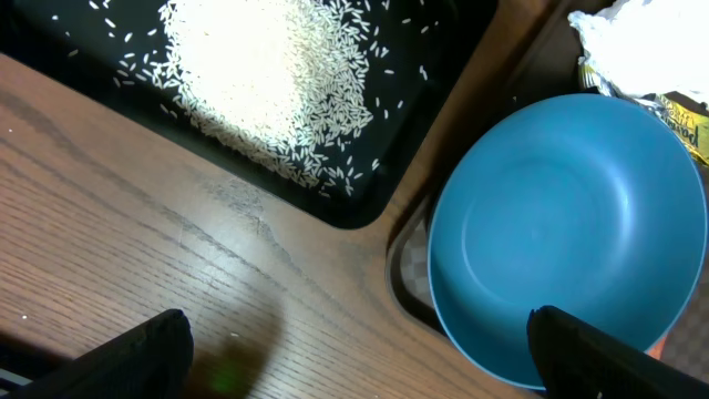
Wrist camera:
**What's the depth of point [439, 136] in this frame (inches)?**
10.4

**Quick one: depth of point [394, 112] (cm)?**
25.5

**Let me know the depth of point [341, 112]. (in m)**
0.250

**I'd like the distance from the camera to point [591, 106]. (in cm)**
23.2

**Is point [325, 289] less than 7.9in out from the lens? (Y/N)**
N

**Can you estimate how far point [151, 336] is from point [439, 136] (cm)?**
22.6

